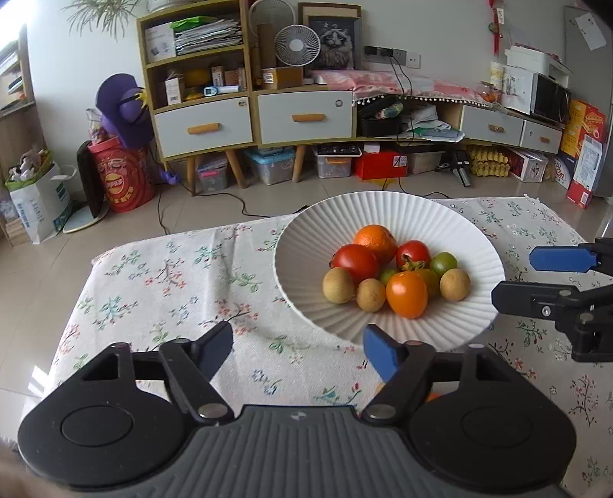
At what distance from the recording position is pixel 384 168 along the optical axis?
116.6 centimetres

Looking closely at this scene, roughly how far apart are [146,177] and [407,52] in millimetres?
1394

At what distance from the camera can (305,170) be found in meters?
1.238

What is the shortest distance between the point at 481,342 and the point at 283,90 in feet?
3.286

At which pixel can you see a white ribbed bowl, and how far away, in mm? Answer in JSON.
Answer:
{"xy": [452, 215], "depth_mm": 278}

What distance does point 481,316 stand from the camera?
7.16 inches

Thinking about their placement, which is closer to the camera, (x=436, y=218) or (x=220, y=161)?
(x=436, y=218)

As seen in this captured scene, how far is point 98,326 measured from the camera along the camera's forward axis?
24.1 centimetres

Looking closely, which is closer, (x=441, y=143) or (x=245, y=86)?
(x=245, y=86)

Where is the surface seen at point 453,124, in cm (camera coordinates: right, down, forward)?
(72.7, -64.3, 107.8)

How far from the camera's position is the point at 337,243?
0.288 m

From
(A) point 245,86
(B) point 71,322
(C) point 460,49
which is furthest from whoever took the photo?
(C) point 460,49

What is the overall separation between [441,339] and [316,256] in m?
0.139

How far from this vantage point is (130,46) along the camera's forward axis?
0.796m

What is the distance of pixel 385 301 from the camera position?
236 mm

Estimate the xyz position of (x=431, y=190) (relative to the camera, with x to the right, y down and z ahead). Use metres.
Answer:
(0.574, -0.308, 1.112)

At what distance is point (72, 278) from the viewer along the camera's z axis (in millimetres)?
803

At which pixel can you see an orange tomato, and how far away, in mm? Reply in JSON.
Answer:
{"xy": [407, 293], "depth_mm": 200}

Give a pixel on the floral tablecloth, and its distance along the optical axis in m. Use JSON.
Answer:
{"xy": [172, 291], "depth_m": 0.275}

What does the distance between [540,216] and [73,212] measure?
1.792 metres
